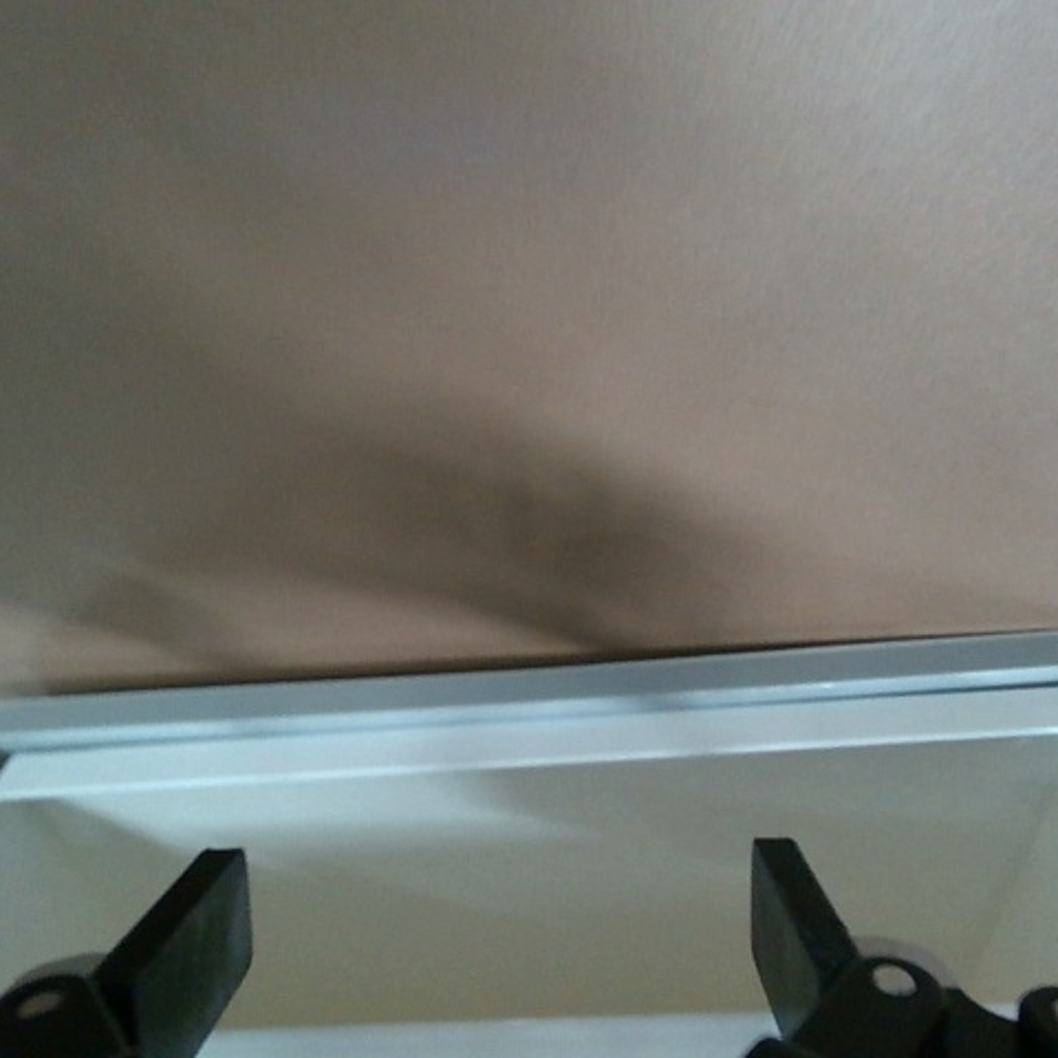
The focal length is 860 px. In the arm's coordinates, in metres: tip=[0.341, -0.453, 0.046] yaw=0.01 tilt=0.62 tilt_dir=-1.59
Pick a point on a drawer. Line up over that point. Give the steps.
Drawer: pixel (578, 805)
Spot straight below the gripper: (513, 754)
Offset right in the picture ≈ 0.014 m
Offset up in the picture ≈ -0.017 m
Picture right, in the arm's axes = (cos(yaw), sin(yaw)) = (cos(0.01), sin(0.01)) = (1.000, 0.010)
Picture up, in the arm's axes = (-sin(yaw), cos(yaw)) = (-0.010, 1.000)
Move = offset right * picture right + offset up * picture up = 0.014 * (1.000, 0.010) + (-0.017) * (-0.010, 1.000) = (0.014, -0.017) m
New position = tip + move = (0.341, -0.453) + (0.014, -0.017) = (0.355, -0.470) m
Length of the move = sqrt(0.014^2 + (-0.017)^2) = 0.022 m
Lined up before moving (within 0.02 m)? 0.022 >= 0.02, so no
